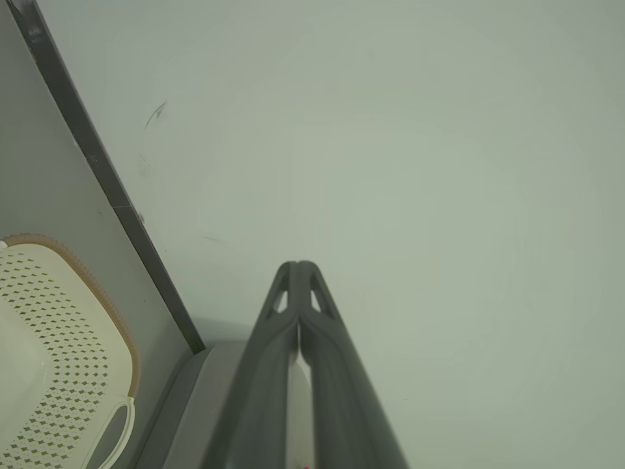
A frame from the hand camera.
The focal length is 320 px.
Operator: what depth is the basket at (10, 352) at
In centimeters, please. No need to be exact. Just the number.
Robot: 40
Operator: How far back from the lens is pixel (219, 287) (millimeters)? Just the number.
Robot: 714
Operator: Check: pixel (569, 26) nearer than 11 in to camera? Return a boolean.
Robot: false
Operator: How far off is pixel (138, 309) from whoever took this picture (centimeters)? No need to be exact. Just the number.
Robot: 66
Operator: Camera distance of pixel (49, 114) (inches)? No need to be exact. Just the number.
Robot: 19
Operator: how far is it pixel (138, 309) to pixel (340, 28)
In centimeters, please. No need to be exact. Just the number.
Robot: 64
